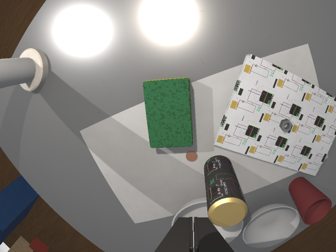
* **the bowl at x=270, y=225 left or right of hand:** Right
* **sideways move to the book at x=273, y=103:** Right by 142 mm
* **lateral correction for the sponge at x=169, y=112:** Left by 32 mm
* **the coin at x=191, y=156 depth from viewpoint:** 352 mm
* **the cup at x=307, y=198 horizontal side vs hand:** Right
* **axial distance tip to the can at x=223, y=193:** 117 mm
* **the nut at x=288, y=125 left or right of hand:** Right
